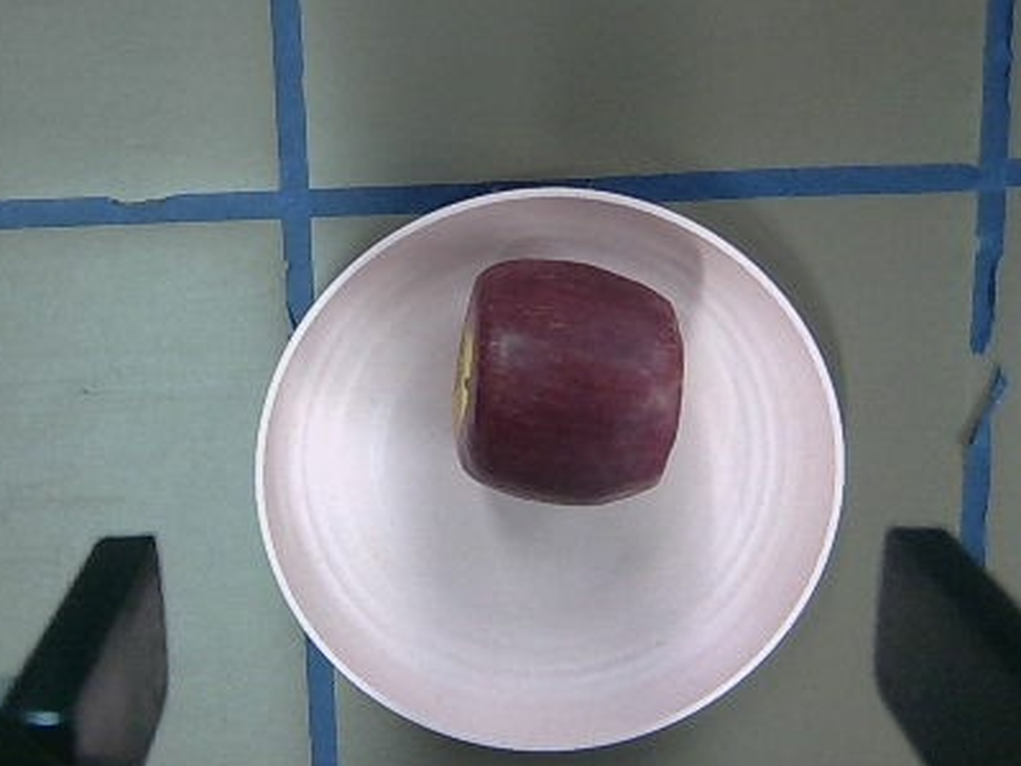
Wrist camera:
Prompt: Could you tell me the width of the pale pink plate?
Response: 19.6 centimetres

